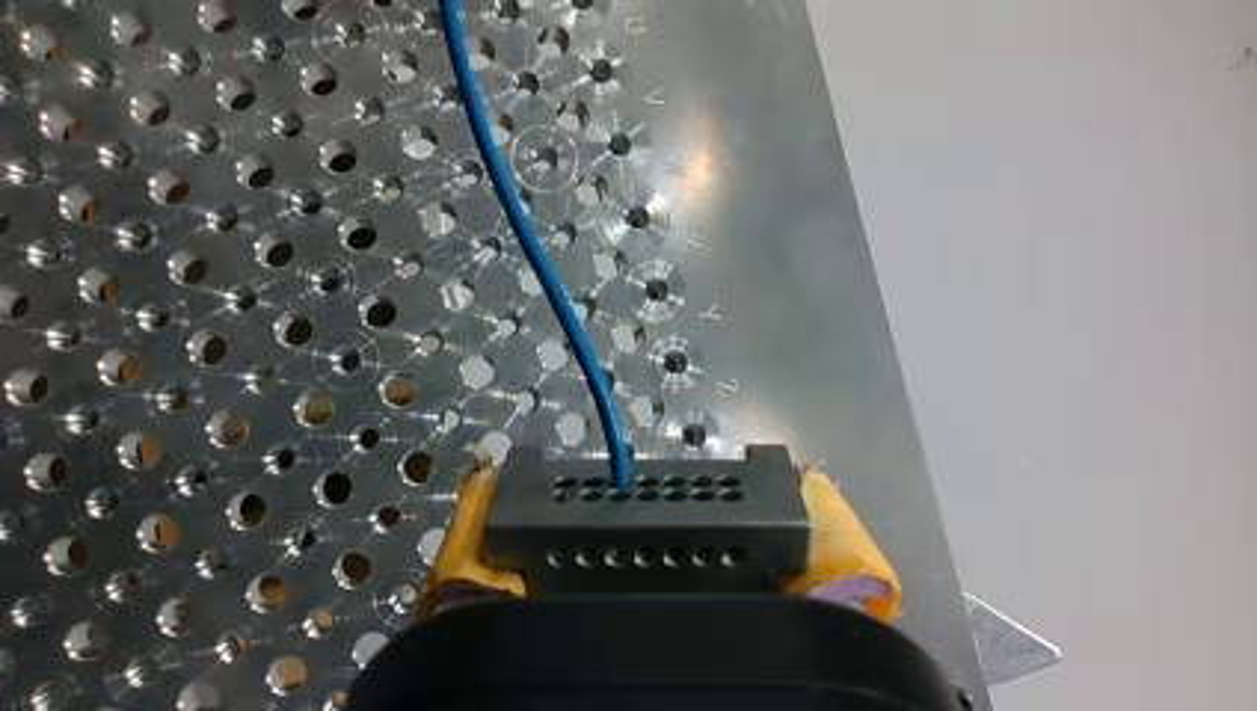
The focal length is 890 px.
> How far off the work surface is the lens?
It's 235 millimeters up.
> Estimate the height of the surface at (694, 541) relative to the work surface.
It's 131 millimeters up.
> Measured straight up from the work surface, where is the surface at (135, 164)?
It's 0 millimeters up.
